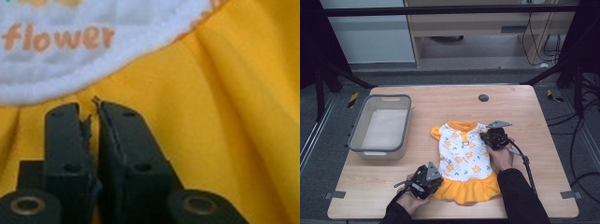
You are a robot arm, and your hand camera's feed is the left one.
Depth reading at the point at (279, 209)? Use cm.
12.1
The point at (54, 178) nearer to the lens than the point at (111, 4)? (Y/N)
Y.
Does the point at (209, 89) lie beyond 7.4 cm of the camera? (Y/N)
Y.
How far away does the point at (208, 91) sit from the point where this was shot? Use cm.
12.7
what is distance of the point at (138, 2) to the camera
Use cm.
12.8
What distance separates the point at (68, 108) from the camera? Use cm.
9.6
